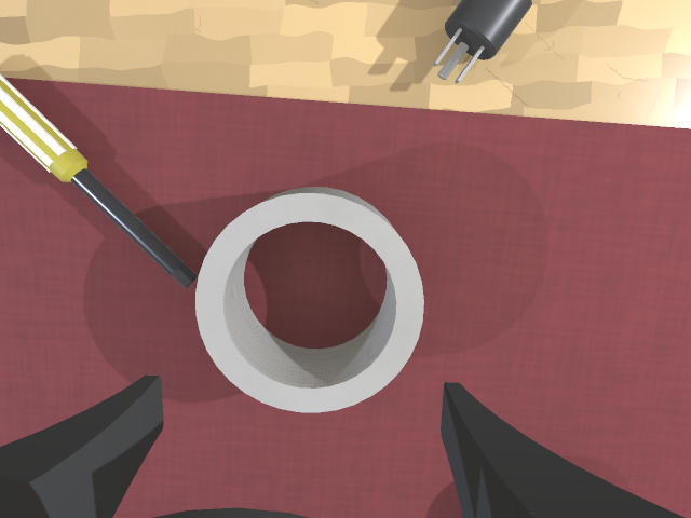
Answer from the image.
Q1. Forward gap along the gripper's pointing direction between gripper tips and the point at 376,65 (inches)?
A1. The gripper's remaining advance to be level with the point at 376,65 is 5.7 in.

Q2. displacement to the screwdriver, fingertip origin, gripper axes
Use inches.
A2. To land the fingertips on the screwdriver, translate the gripper 4.7 in to the left, 2.1 in up and 5.0 in forward.

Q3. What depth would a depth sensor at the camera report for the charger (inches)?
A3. The camera sees the charger at a depth of 8.5 in.

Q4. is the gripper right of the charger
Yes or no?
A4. No.

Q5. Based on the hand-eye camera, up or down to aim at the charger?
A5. In the wrist camera frame, the gripper points at the charger by going up.

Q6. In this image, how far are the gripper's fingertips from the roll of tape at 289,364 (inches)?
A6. The roll of tape at 289,364 is located 4.8 in from the end effector's fingertips.

